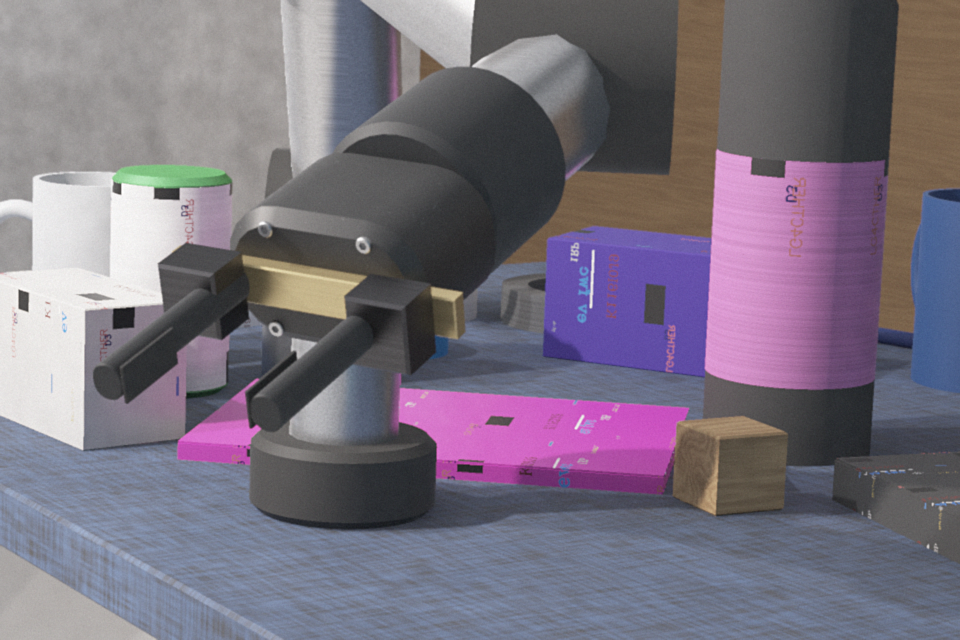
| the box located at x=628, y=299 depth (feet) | 5.1 |
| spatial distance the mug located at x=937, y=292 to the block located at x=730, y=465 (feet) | 1.2 |
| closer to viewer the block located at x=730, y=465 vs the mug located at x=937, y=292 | block |
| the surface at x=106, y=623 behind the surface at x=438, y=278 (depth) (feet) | 10.7 |
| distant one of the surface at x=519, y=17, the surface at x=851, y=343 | surface at x=851, y=343 |
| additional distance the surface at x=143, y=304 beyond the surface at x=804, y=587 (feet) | 0.7 |
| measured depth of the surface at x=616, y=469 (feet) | 4.1 |
